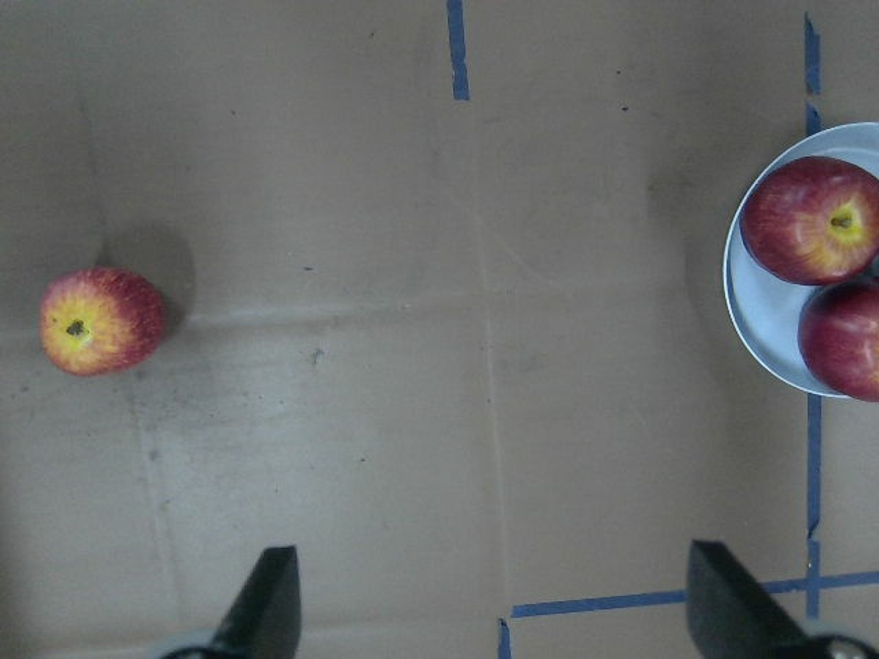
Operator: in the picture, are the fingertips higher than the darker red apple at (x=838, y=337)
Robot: No
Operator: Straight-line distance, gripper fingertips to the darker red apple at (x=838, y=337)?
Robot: Around 34.1 centimetres
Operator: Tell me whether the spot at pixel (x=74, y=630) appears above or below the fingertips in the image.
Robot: Below
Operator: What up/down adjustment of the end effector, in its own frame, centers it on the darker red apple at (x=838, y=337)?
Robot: Up by 2.9 centimetres
